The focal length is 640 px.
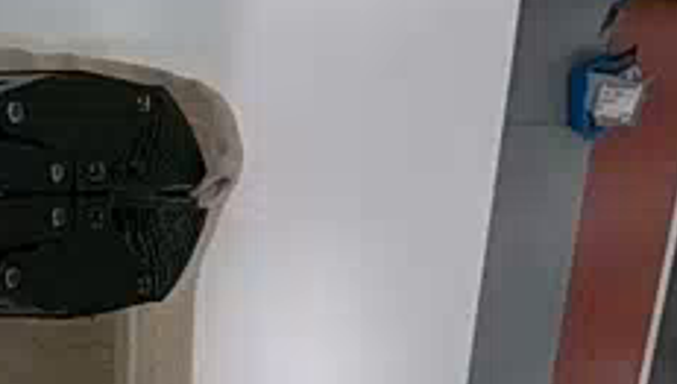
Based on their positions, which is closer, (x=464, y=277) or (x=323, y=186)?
(x=323, y=186)

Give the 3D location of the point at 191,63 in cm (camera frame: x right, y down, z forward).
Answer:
(-7.1, -6.4, 32.7)

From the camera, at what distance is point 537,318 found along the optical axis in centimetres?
213.5

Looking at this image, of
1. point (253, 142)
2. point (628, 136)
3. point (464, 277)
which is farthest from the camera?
point (628, 136)

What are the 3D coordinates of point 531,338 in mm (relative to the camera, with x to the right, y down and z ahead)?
(675, 512, 2144)

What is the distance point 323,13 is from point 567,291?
2177 mm

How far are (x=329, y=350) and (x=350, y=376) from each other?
1.22 inches

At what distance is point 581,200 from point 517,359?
61.0 centimetres

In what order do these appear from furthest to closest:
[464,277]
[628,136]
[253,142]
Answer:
[628,136]
[464,277]
[253,142]

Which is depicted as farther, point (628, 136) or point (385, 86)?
point (628, 136)

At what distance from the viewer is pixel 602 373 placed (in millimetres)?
2648

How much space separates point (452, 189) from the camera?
45.1 cm

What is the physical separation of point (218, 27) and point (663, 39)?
244.4 cm

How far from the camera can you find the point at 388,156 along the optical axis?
0.412 metres

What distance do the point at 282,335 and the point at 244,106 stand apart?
0.466ft

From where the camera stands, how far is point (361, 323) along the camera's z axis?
431mm

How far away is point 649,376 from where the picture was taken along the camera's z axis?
3.036 metres

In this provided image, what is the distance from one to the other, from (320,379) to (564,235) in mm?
1886

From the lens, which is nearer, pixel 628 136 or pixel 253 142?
pixel 253 142

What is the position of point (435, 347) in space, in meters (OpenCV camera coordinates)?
(0.075, 0.119, 0.479)

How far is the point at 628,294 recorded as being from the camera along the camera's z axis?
2.648 m

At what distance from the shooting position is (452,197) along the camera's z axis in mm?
453

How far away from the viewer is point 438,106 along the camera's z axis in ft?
1.400
